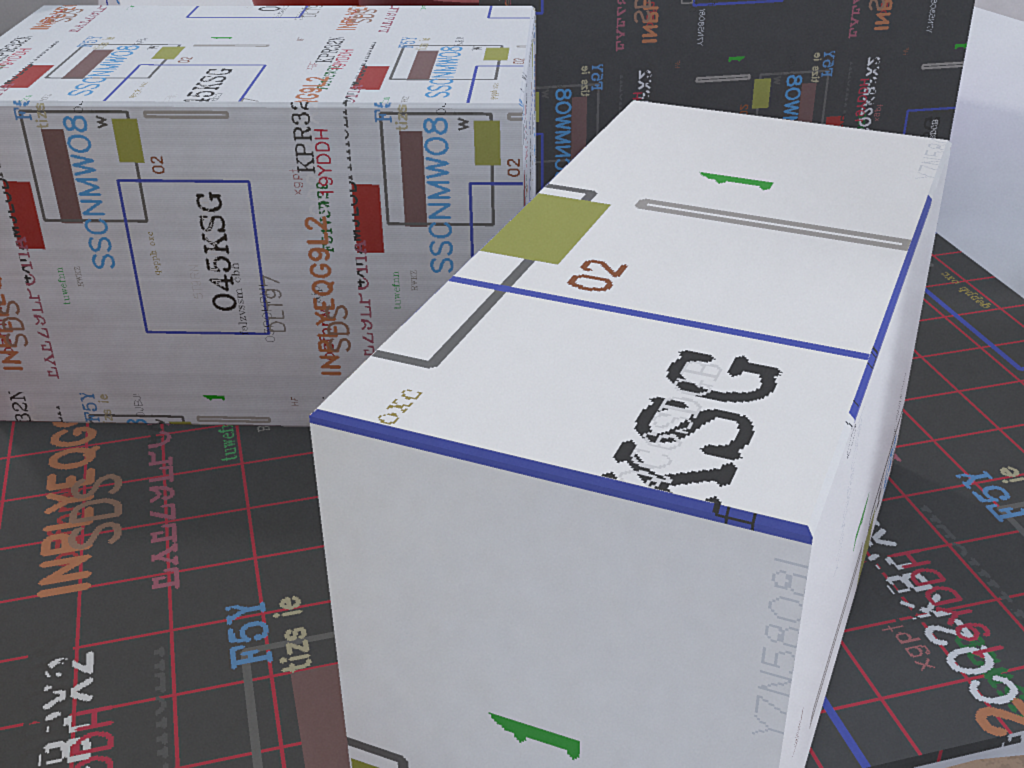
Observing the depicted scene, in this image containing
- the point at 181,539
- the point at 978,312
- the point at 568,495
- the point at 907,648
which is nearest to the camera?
the point at 568,495

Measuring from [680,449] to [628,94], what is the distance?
207 mm

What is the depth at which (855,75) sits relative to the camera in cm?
33.7

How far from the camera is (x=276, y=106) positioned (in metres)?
0.238

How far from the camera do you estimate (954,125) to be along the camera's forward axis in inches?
17.42

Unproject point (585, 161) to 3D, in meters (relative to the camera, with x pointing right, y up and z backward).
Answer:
(0.013, 0.039, -0.218)

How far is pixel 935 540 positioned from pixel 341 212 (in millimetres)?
134

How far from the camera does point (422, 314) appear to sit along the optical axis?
0.171m

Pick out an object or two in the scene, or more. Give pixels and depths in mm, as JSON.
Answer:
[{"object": "box", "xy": [632, 454], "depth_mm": 142}]

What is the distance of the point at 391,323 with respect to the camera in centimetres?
26.2

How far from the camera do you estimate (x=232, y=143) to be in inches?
9.53

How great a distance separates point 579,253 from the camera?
18.7 cm

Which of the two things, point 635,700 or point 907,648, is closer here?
point 635,700

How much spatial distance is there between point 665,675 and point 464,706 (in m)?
0.032

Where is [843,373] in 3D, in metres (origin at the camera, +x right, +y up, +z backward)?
(0.042, 0.001, -0.157)

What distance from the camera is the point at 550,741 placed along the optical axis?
16.3cm

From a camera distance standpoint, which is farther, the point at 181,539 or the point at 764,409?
the point at 181,539

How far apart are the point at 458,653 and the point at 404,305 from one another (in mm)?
111
